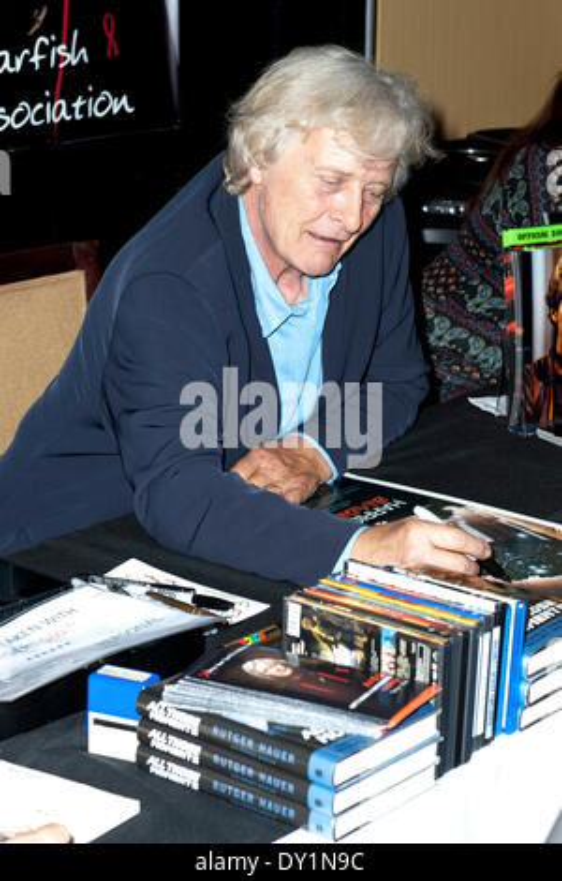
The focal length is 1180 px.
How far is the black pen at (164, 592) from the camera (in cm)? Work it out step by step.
Edges: (74, 578), (233, 609)
True span across the line of sight ≈ 18.5 cm
Apparent span = √((233 - 74)² + (609 - 578)²) = 162 px
Distance from the camera = focal length × true span / apparent span = 1180 × 18.5 / 162 = 134.8 cm
